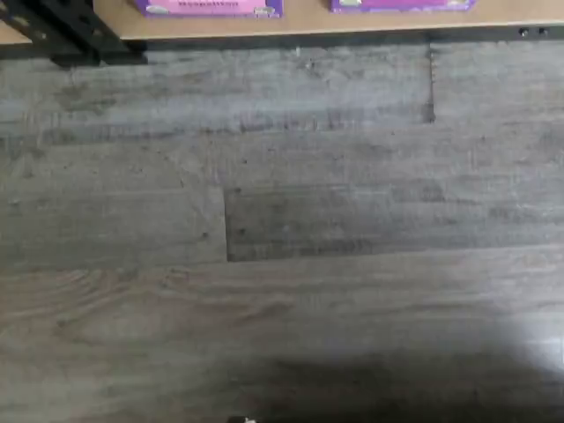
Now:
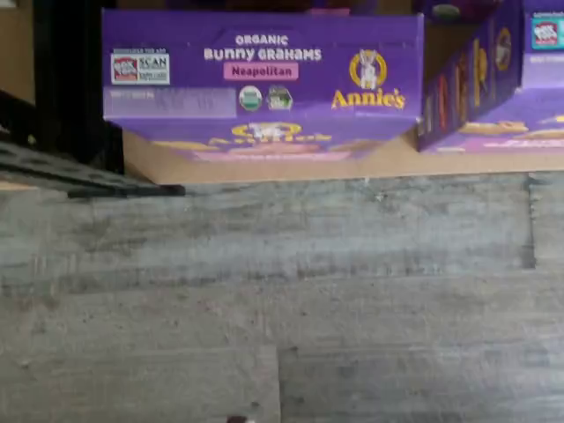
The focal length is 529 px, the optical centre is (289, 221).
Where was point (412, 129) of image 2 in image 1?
out of view
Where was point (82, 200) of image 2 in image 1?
[63, 68]
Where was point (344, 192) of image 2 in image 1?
[279, 61]
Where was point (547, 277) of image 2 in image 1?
[444, 129]
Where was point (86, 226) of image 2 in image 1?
[66, 89]
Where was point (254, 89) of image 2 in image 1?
out of view
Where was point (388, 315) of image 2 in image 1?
[314, 161]
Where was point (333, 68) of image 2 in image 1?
out of view
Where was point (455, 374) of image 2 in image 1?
[367, 209]
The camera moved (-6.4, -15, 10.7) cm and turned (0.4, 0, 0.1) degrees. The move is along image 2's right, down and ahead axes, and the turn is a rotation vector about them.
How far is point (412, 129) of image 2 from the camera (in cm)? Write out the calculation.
Same point in image 1: out of view, so can't triangulate
Depth ≈ 42.6 cm
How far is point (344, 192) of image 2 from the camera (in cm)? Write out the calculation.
Same point in image 1: (279, 61)
Lens distortion: small
Corrected for the turn = (279, 61) rotated by (-0.4, 0, -0.1) degrees = (279, 65)
Shift in y = 65 - 192 = -127 px
Pixels from centre = 65 - 221 = -156 px
Depth = (focal length · move down - pixels from centre · move ahead) / shift = (529 · (-15) - (-156) · 10.7) / (-127) = (-7935 - (-1669.2)) / (-127) = -6265.8 / (-127) = 49.3 cm
